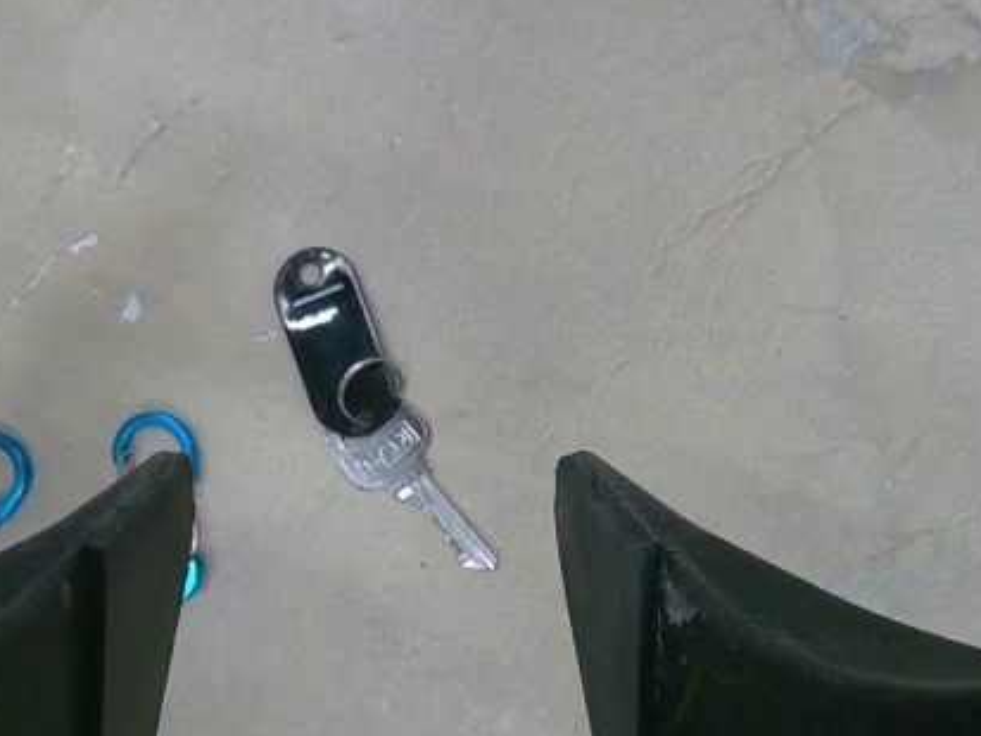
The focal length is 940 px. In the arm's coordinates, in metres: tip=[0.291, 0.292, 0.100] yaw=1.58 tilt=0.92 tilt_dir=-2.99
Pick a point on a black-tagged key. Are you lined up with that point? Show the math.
Black-tagged key: at (328, 333)
Spot straight below the gripper: (438, 439)
Gap right in the image: about -0.027 m
Gap up in the image: about 0.027 m
Image right, in the arm's axes = (cos(yaw), sin(yaw)) = (cos(1.58), sin(1.58)) = (-0.009, 1.000)
Image up, in the arm's axes = (-sin(yaw), cos(yaw)) = (-1.000, -0.009)
Move = gap right * image right + gap up * image up = -0.027 * (-0.009, 1.000) + 0.027 * (-1.000, -0.009) = (-0.027, -0.027) m
Goal = tip + move = (0.291, 0.292) + (-0.027, -0.027) = (0.264, 0.265) m
Length of the move = sqrt((-0.027)^2 + (-0.027)^2) = 0.038 m
Lined up (within 0.02 m)? 0.038 >= 0.02, so no
